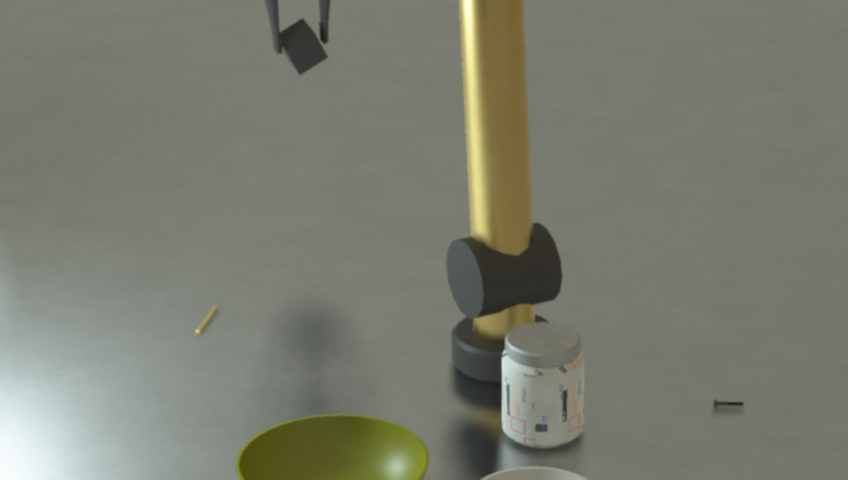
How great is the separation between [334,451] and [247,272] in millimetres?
463

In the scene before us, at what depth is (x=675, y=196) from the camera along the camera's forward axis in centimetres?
270.8

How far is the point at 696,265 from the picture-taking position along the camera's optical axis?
252.4 centimetres

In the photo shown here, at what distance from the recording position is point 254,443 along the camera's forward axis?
6.806 ft

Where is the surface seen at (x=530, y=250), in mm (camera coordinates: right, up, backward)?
(106, -10, -2246)

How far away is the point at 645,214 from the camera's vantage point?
2.659 m

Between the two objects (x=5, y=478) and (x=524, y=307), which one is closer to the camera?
(x=5, y=478)

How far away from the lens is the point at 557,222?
2.642 m

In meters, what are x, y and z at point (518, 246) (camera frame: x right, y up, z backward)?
(0.094, -0.006, -2.237)

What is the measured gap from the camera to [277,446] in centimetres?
209.4

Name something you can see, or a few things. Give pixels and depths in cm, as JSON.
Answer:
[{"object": "cube", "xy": [302, 46], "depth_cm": 263.9}]

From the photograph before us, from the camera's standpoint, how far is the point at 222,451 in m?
2.151

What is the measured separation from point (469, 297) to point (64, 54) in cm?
117.1

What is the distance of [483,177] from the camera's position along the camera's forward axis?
87.18 inches

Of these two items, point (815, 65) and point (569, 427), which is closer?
point (569, 427)

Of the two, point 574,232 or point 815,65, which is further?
point 815,65

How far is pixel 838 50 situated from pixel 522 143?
110.7 cm

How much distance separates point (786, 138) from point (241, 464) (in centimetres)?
109.8
